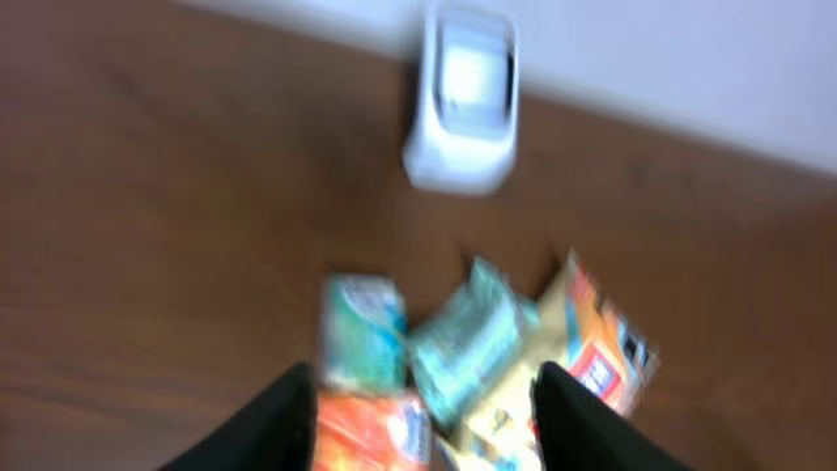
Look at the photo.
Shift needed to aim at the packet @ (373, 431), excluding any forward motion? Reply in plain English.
The end effector points straight at the packet @ (373, 431) after shifting 3.2 centimetres to the left and 17.0 centimetres down.
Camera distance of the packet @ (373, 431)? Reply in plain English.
Looking through the camera, the packet @ (373, 431) is about 28.4 centimetres away.
